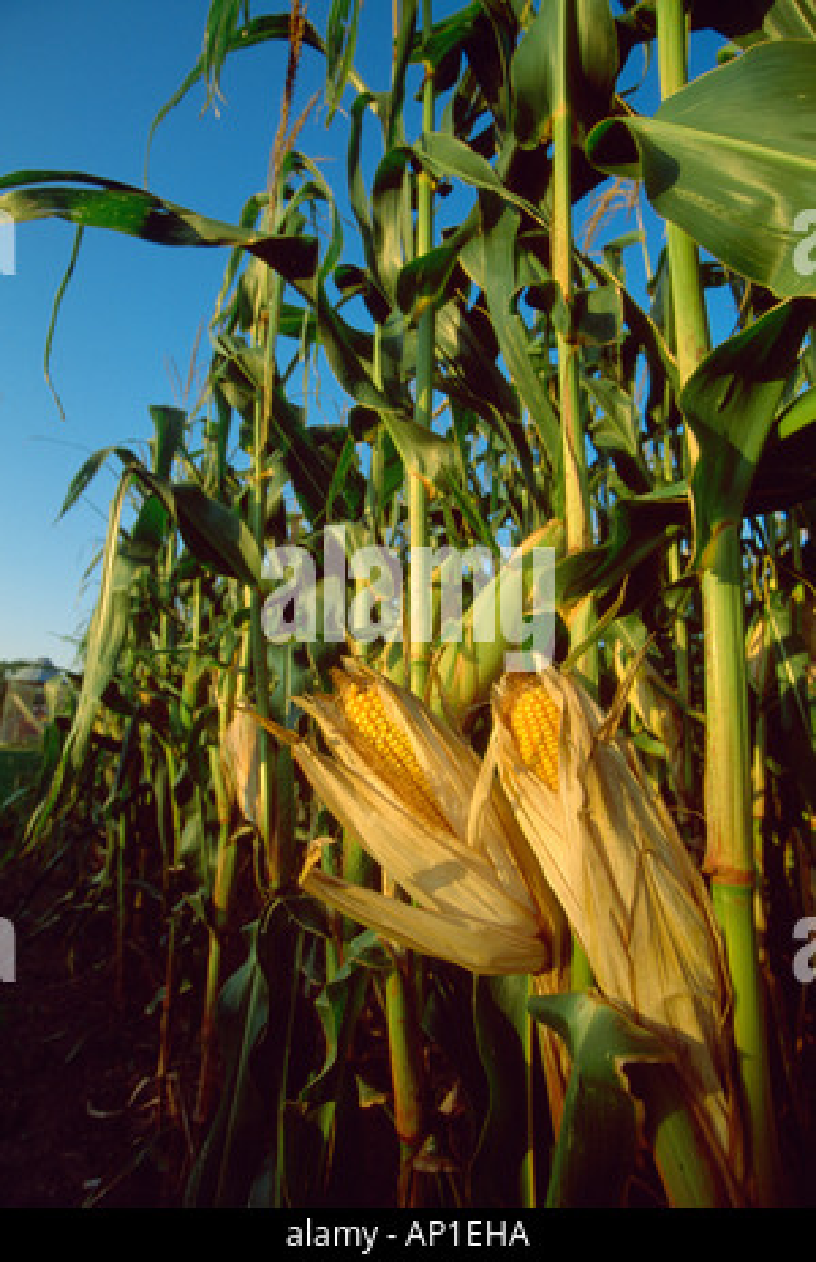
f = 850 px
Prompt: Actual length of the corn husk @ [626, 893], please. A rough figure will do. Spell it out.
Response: Twenty-five centimetres.

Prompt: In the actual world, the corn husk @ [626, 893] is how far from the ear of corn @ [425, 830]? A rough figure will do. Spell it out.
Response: Eleven centimetres.

